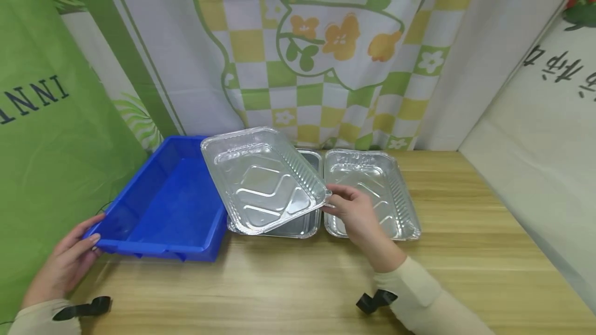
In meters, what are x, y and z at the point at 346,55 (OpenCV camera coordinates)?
(0.123, -0.293, 0.530)

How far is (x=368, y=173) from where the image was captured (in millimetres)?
698

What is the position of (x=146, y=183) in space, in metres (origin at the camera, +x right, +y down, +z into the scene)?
(-0.378, 0.047, 0.575)

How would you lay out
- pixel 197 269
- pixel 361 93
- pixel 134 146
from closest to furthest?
pixel 197 269
pixel 361 93
pixel 134 146

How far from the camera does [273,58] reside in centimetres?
53.3

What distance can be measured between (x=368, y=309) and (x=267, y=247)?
0.23 meters

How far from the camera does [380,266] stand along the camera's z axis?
1.190ft

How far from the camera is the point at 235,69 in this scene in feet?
1.80

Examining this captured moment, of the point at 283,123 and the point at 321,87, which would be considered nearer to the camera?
the point at 321,87

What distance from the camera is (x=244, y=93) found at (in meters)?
0.59

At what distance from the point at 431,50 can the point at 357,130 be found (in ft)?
0.88

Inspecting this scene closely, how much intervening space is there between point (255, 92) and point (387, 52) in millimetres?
329

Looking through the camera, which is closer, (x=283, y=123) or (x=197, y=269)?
(x=197, y=269)

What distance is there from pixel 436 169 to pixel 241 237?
614 mm

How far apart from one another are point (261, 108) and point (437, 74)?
1.487ft

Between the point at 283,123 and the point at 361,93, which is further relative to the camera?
the point at 283,123

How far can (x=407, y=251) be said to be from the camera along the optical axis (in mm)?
496

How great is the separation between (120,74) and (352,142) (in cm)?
66.4

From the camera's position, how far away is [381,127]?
0.72m

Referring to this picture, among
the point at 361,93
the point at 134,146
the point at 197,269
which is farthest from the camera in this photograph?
the point at 134,146

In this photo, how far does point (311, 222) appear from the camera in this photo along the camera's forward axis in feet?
1.80

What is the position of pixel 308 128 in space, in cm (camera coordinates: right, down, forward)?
(4.5, -13.4, 69.6)

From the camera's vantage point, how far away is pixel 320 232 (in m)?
0.53
